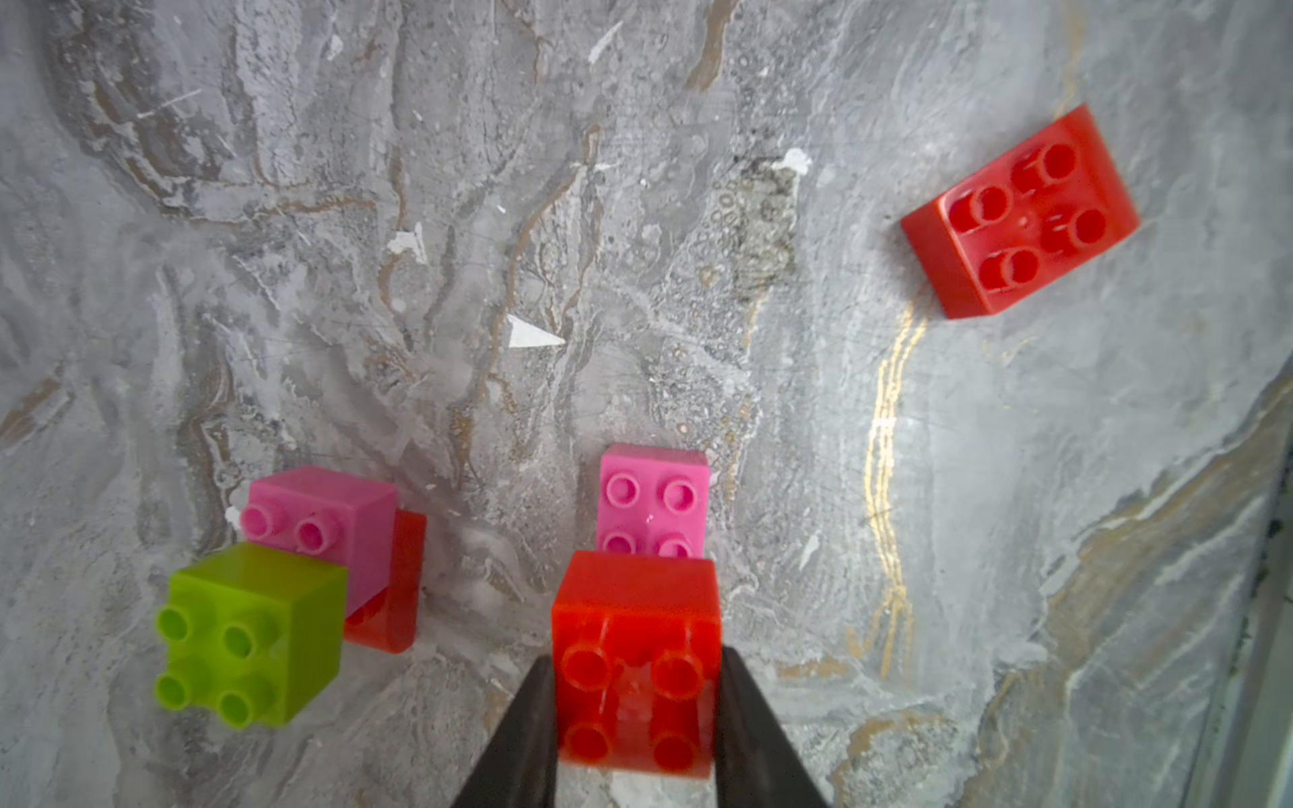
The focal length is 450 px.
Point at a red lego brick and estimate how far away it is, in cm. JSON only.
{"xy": [1017, 225], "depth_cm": 11.2}
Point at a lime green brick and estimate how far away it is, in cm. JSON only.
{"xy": [253, 613], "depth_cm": 10.3}
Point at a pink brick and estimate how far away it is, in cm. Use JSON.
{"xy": [320, 514], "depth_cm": 11.9}
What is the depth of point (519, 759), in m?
0.07
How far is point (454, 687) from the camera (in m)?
0.17
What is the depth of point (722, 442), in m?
0.14
